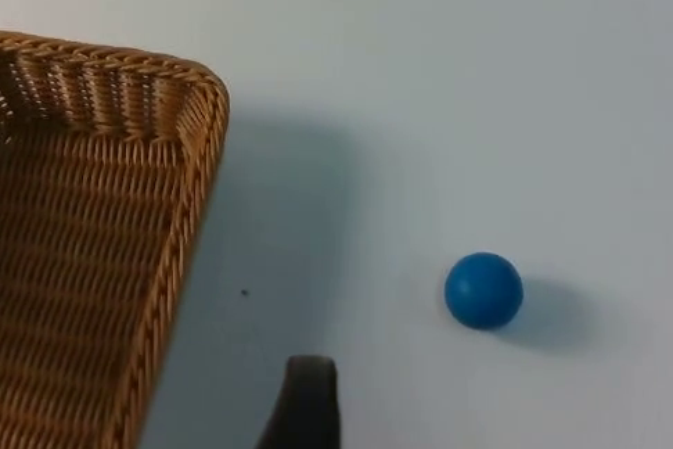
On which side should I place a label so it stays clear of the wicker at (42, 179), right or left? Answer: Right.
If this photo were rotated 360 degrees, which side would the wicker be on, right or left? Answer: Left.
